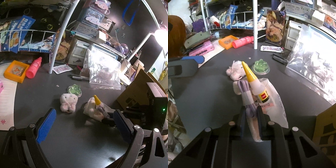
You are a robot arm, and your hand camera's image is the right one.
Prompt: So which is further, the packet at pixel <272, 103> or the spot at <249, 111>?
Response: Farther: the packet at pixel <272, 103>

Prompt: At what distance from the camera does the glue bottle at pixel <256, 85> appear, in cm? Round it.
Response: Its depth is about 12 centimeters.

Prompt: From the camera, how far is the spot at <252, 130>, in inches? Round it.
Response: 4 inches from the camera.

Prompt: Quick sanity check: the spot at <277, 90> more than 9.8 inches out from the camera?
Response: Nope

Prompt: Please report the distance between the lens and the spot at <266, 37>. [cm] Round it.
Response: Somewhere near 30 centimeters.

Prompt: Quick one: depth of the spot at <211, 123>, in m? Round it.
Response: 0.12 meters, roughly.

